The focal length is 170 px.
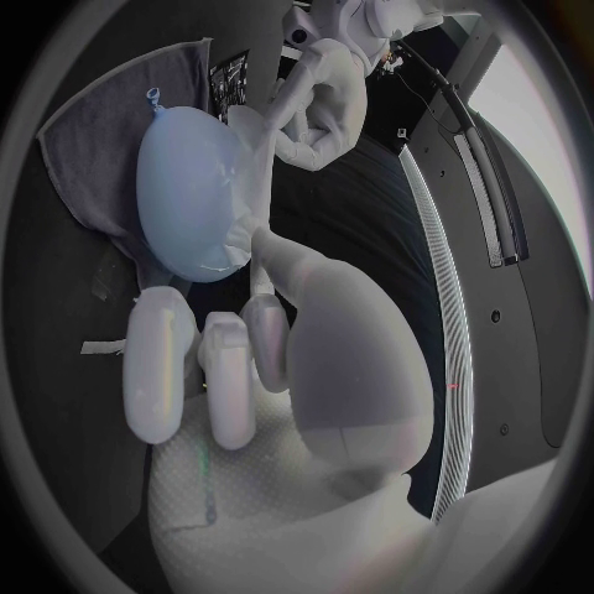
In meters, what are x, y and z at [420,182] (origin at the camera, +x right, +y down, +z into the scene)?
(1.572, -1.131, 1.513)

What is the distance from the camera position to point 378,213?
122.2 centimetres

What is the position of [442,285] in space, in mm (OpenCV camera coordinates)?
(1344, -85, 1138)

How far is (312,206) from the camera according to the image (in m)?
1.026

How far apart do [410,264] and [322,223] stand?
0.814 meters

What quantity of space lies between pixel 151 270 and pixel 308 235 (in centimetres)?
83.8

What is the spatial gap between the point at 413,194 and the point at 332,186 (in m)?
1.339

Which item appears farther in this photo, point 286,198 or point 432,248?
point 432,248

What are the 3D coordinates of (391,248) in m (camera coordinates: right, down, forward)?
(0.771, -0.305, 1.143)

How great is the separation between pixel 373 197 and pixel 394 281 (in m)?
0.658

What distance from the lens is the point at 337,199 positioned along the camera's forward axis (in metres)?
1.113

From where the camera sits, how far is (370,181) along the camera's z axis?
135.5cm

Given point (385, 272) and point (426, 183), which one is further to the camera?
point (426, 183)

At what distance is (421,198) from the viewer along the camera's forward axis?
4.884ft

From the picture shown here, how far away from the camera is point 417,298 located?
108.0cm

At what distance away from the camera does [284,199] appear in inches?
38.44

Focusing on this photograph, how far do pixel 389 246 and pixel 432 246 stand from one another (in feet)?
2.246

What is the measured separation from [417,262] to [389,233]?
357 mm

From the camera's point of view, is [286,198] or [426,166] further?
[426,166]

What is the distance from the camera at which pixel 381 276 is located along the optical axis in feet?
3.351

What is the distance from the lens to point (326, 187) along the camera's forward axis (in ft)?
3.688
